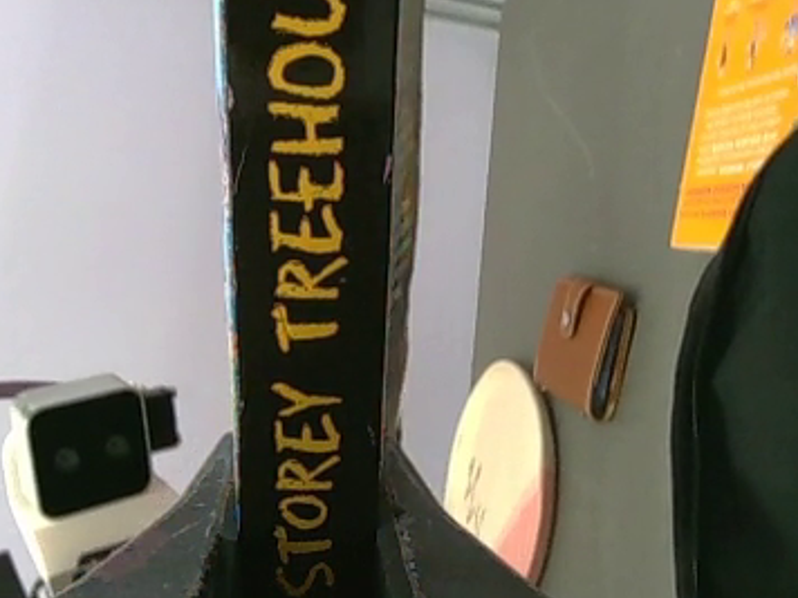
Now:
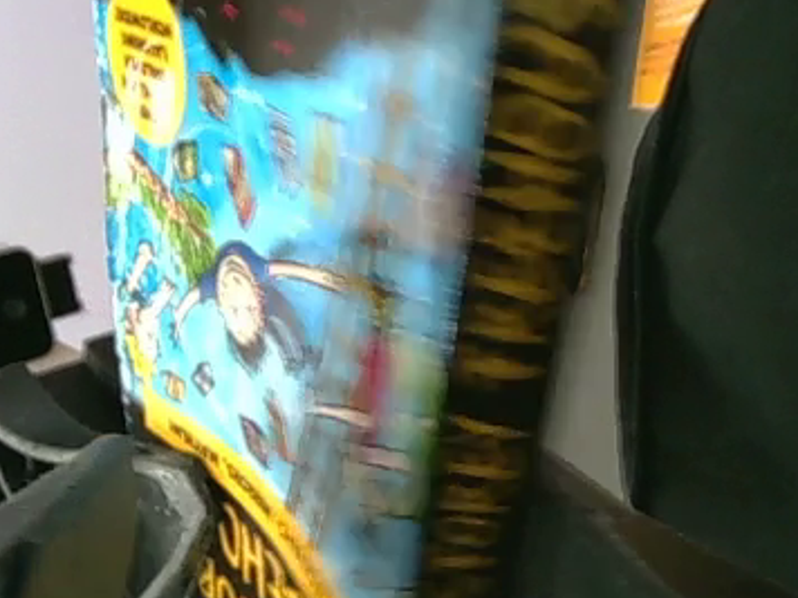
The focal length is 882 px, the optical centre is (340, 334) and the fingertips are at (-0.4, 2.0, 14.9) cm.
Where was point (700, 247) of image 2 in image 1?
[761, 395]
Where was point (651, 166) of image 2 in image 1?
[709, 312]
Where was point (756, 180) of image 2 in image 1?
out of view
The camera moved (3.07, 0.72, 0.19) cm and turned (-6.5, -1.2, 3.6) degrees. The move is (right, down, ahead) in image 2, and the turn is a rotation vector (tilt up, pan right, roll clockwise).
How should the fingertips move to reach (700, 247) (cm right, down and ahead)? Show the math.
Same point in image 1: (761, 395)
Lens distortion: small
Without the rotation = (761, 395) rotated by (6.5, 1.2, -3.6) degrees = (784, 268)
Shift in x = 784 − 700 = 84 px
Pixels from centre = 784 − 340 = 444 px
Depth = (focal length × move right − pixels from centre × move ahead) ÷ shift = (882 × 3.07 − 444 × 0.19) ÷ 84 = (2707.74 − 84.36) ÷ 84 = 2623.38 ÷ 84 = 31.2 cm
Right of the camera = (x − centre x) × depth ÷ focal length = (700 − 340) × 31.2 ÷ 882 = 12.7 cm
Down from the camera = (y − centre y) × depth ÷ focal length = (247 − 334) × 31.2 ÷ 882 = -3.1 cm
From the fingertips = (right, down, depth) − fingertips = (12.7, -3.1, 31.2) − (-0.4, 2.0, 14.9) = (13.1, -5.1, 16.3) cm
Between the fingers? no
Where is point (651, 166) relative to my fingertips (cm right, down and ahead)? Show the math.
Same point in image 1: (709, 312)
Lens distortion: small
Without the rotation = (709, 312) rotated by (6.5, 1.2, -3.6) degrees = (730, 186)
Shift in x = 730 − 651 = 79 px
Pixels from centre = 730 − 340 = 390 px
Depth = (focal length × move right − pixels from centre × move ahead) ÷ shift = (882 × 3.07 − 390 × 0.19) ÷ 79 = (2707.74 − 74.1) ÷ 79 = 2633.64 ÷ 79 = 33.3 cm
Right of the camera = (x − centre x) × depth ÷ focal length = (651 − 340) × 33.3 ÷ 882 = 11.7 cm
Down from the camera = (y − centre y) × depth ÷ focal length = (166 − 334) × 33.3 ÷ 882 = -6.3 cm
From the fingertips = (right, down, depth) − fingertips = (11.7, -6.3, 33.3) − (-0.4, 2.0, 14.9) = (12.1, -8.3, 18.4) cm
Between the fingers? no
